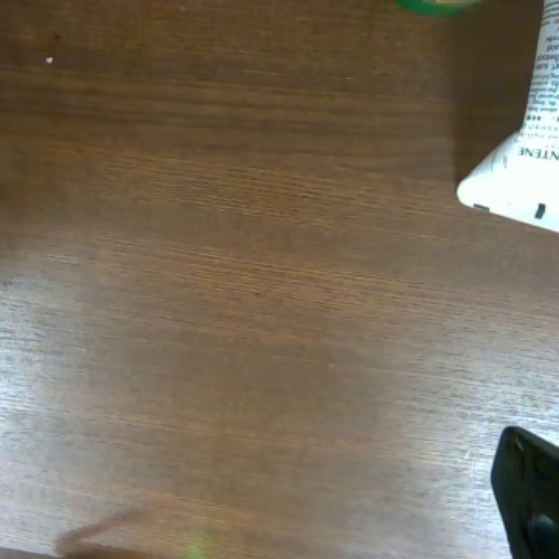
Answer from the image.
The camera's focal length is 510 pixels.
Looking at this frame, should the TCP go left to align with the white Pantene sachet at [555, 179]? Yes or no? No
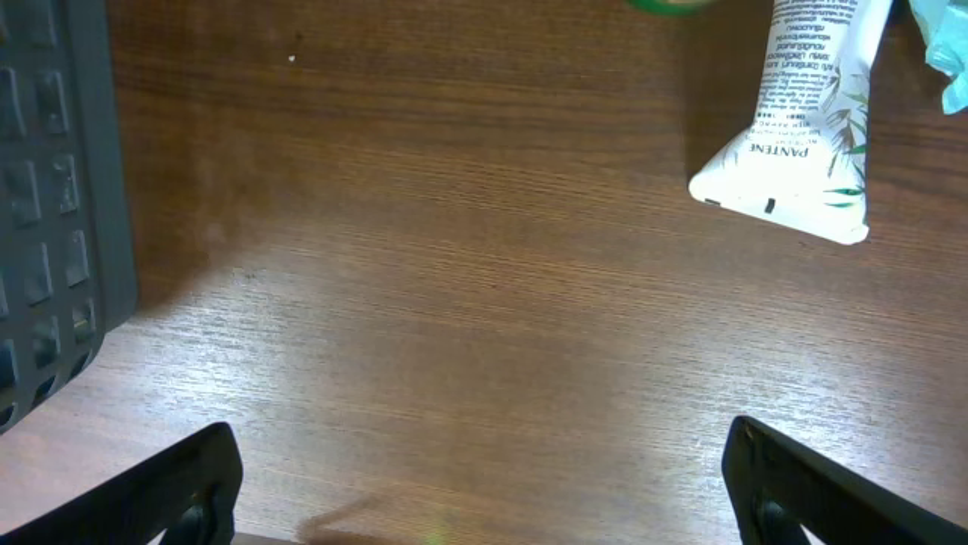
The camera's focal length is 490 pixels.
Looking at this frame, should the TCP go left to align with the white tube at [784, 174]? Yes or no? No
